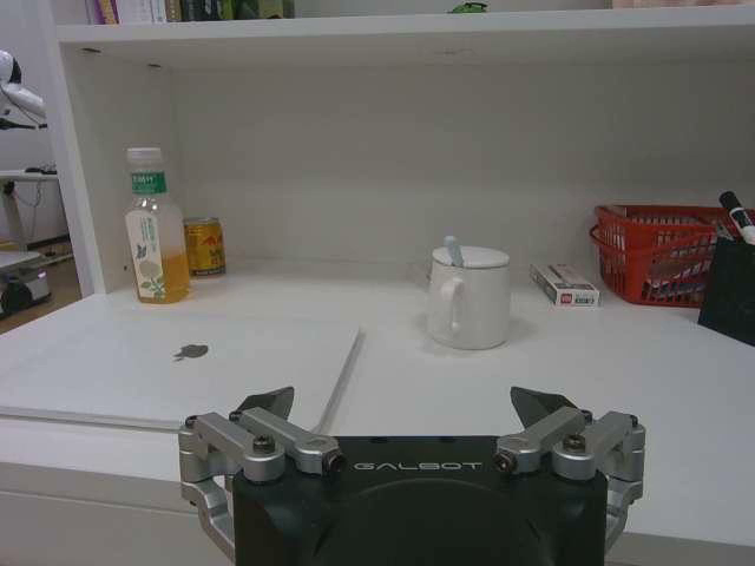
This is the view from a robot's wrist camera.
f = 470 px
Comparing the white mug and the juice bottle, the more distant object is the juice bottle.
Physically, the juice bottle is about 20 cm in length.
From the camera's viewpoint, the closer of the black pen holder and the can is the black pen holder.
The estimated distance from the black pen holder near column 727, row 313 to the white mug near column 470, row 295 is 31 cm.
